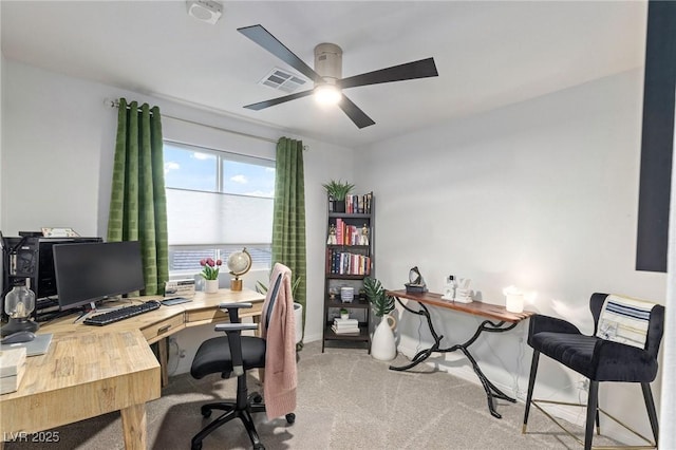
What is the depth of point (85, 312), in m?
2.146
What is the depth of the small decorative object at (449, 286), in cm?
295.5
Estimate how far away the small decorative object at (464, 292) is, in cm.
287.9
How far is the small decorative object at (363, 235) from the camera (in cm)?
386.8
